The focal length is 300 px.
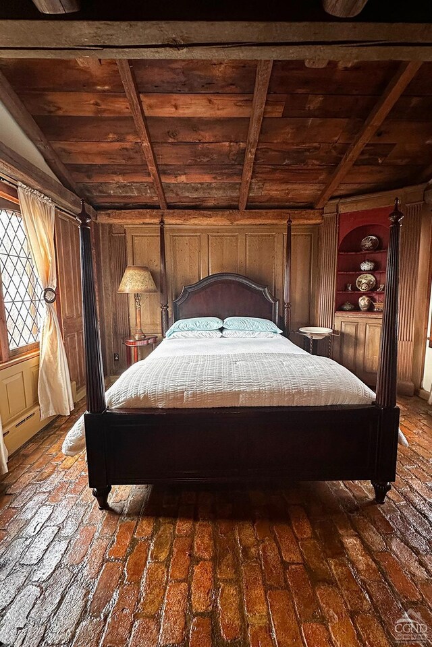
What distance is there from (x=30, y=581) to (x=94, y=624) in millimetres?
425

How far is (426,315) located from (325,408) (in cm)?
268

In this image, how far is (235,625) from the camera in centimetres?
123

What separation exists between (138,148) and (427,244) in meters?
3.45

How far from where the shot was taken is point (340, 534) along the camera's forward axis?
1.69 meters

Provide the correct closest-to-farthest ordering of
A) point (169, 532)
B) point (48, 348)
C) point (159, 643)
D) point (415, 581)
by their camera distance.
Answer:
point (159, 643) < point (415, 581) < point (169, 532) < point (48, 348)

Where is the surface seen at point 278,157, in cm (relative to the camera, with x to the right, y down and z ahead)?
(69, -183, 334)

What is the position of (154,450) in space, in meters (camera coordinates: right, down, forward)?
(-0.37, 0.77, 1.83)

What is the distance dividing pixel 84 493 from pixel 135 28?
2698 mm

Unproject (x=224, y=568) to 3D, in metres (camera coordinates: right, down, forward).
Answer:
(0.04, 1.20, 1.48)

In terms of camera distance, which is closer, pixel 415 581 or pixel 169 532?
pixel 415 581

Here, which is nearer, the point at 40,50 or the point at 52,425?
the point at 40,50

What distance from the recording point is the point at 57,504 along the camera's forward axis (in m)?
1.96

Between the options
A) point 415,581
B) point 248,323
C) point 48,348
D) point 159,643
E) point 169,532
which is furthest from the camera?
point 248,323

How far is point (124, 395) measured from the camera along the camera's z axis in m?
1.84

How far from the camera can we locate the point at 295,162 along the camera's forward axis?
3400mm

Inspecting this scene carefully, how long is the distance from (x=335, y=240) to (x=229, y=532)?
147 inches

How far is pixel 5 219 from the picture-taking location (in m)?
2.65

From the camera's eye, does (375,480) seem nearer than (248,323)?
Yes

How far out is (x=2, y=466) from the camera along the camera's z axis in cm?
215

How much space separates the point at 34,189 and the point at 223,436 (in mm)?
2829

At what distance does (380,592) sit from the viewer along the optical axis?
1365 millimetres

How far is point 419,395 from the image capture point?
3.73 meters
